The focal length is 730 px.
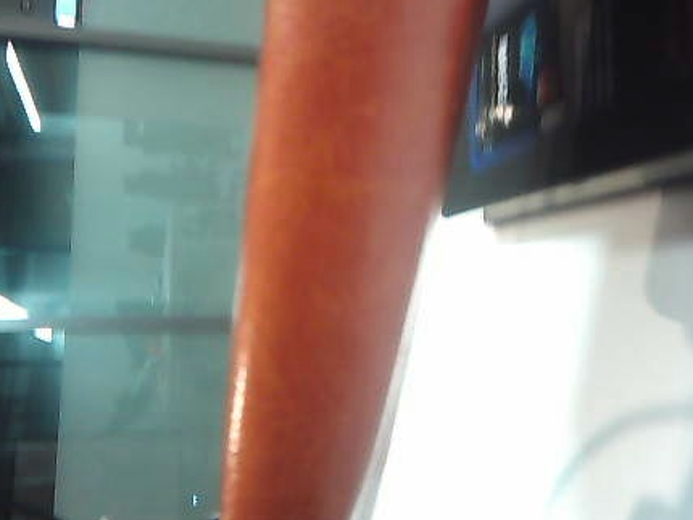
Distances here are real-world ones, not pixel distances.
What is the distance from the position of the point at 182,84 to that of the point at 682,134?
295.3 centimetres

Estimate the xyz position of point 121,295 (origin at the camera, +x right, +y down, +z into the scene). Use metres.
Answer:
(-0.864, 0.136, 2.822)

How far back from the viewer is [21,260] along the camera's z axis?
2864 mm

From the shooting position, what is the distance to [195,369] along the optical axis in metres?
2.819

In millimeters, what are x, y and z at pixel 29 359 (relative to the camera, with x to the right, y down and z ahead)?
(-1210, 381, 2822)

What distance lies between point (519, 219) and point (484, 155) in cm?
3.5

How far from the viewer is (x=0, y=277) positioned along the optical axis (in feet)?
9.375

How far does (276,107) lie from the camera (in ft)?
0.225

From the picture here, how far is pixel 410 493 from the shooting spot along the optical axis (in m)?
0.382

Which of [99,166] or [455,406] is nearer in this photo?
[455,406]

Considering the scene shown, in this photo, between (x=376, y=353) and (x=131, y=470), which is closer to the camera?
(x=376, y=353)

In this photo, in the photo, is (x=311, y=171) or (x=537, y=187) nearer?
(x=311, y=171)

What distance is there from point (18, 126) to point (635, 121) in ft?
10.225

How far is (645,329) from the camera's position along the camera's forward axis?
20.4cm

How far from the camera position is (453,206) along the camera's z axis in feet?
0.914

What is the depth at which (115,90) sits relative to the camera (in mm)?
2902

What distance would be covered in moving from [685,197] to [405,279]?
141 mm
